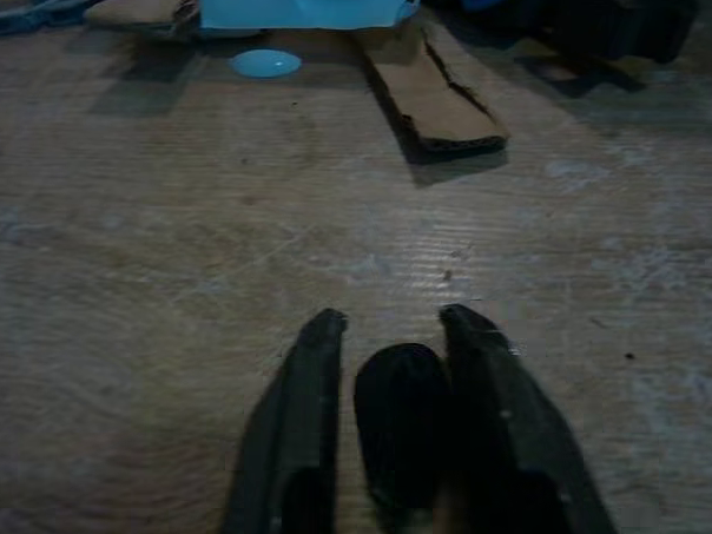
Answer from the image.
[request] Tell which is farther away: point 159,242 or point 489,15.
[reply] The farther one is point 489,15.
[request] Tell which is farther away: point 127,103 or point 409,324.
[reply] The farther one is point 127,103.
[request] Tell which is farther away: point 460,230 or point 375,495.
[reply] The farther one is point 460,230.
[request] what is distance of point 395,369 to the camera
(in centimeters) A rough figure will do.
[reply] 10cm or so.
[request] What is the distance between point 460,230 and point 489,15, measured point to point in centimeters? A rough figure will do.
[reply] Close to 13cm.
